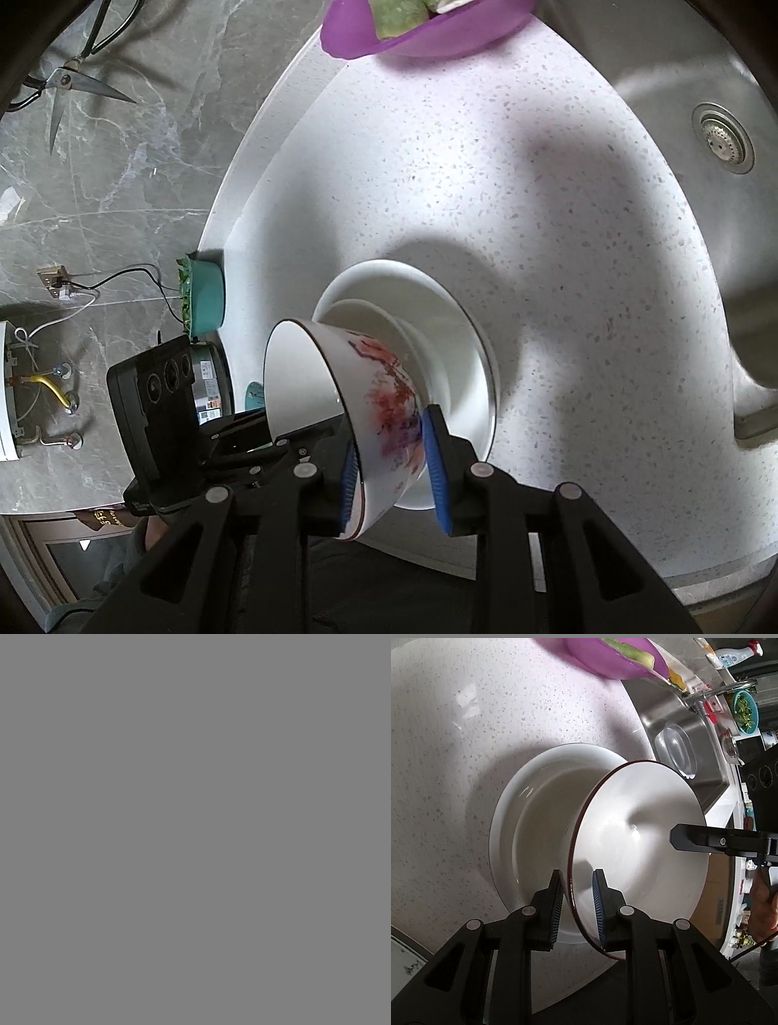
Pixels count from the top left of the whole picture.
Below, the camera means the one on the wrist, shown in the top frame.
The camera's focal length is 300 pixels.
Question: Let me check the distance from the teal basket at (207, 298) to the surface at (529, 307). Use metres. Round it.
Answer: Around 0.54 m

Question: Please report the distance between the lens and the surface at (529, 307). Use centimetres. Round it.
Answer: Around 15 cm

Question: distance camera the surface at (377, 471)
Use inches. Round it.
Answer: Around 4 in

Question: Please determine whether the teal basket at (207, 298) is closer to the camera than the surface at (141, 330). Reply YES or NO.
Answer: YES

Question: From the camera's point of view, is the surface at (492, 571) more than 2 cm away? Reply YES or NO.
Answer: YES

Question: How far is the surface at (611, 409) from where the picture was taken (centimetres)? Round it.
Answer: Around 12 cm

